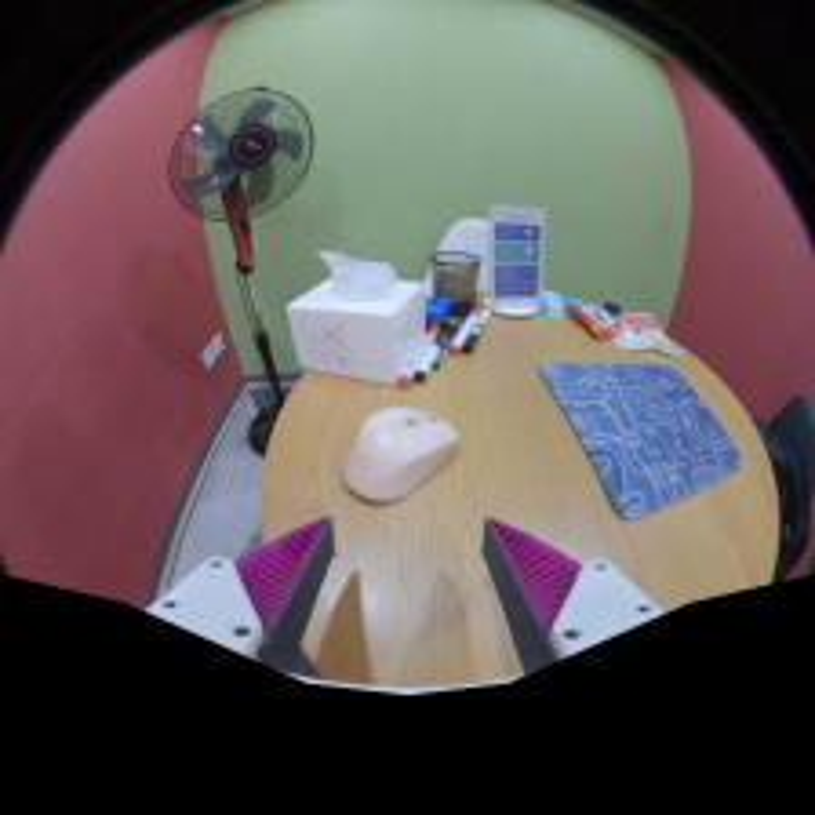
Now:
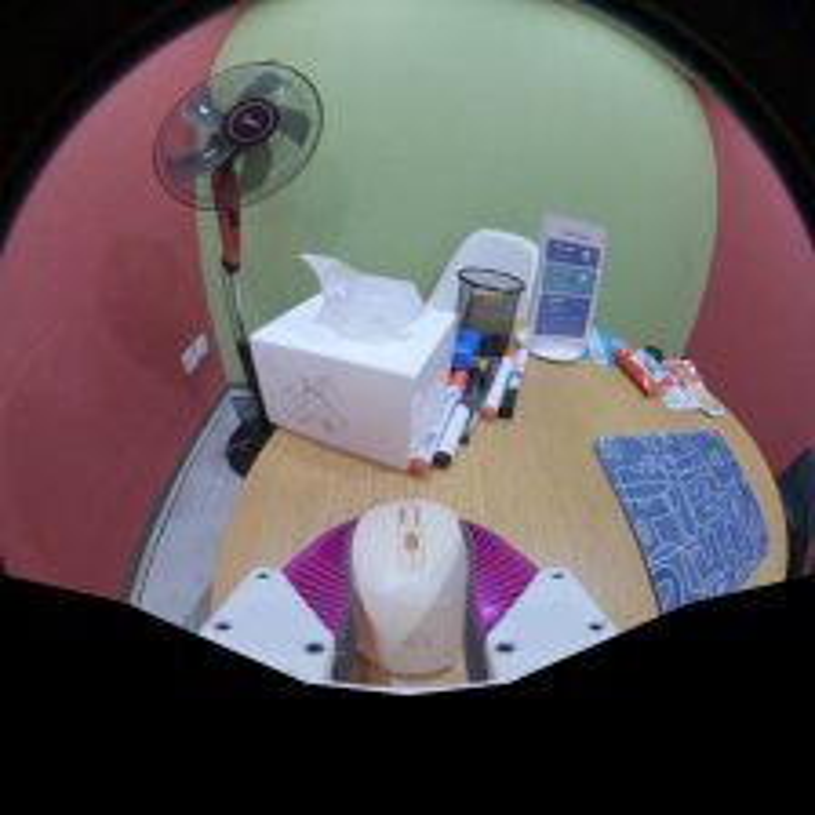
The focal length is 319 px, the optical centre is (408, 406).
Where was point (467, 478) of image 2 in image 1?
[438, 389]
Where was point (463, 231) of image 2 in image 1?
[446, 222]
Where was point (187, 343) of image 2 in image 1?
[205, 342]
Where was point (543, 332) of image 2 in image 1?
[502, 295]
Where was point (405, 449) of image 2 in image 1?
[394, 370]
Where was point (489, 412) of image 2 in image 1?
[455, 349]
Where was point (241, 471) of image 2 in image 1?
[263, 451]
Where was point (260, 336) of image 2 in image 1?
[293, 306]
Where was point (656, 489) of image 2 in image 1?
[594, 397]
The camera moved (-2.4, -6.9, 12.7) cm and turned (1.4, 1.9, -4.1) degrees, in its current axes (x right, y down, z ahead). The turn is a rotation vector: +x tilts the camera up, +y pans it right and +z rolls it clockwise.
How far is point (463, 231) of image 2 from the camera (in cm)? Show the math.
Match in image 1: (446, 222)
Lens distortion: too large to triangulate
Estimated depth ≈ 99.8 cm
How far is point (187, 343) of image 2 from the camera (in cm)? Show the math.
Match in image 1: (205, 342)
Lens distortion: too large to triangulate
Estimated depth ≈ 104.4 cm
